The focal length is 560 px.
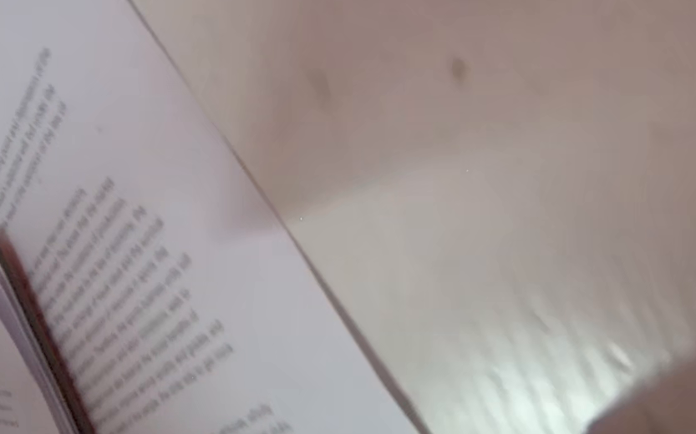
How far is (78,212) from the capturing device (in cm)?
15.6

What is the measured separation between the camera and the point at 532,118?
0.08 metres

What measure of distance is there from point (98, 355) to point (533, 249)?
5.67 inches

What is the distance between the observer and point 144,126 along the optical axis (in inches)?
5.07

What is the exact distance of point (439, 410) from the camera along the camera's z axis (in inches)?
4.38

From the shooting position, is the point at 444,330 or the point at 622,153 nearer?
the point at 622,153

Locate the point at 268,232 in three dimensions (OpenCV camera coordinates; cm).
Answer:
(-1.7, 0.3, 11.9)

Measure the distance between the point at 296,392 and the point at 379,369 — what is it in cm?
2.6

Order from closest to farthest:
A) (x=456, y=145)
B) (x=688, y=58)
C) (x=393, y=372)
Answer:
(x=688, y=58), (x=456, y=145), (x=393, y=372)

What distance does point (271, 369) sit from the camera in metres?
0.14

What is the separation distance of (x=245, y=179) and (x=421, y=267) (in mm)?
41

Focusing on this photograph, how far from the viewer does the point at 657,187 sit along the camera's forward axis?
2.98 inches

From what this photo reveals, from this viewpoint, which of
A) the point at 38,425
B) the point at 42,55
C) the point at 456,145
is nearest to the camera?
the point at 456,145

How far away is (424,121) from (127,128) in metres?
0.08

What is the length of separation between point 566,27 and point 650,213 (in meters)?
0.03

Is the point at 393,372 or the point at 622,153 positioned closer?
the point at 622,153

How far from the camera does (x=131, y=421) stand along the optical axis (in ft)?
0.59

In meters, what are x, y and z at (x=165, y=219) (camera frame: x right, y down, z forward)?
(-0.044, 0.000, 0.136)

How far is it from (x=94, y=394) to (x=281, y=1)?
147 millimetres

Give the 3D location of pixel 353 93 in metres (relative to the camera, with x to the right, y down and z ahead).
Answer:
(0.001, -0.020, 0.096)

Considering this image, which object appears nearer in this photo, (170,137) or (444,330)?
(444,330)

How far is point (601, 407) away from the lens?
0.304 ft

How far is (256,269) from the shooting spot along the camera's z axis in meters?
0.12
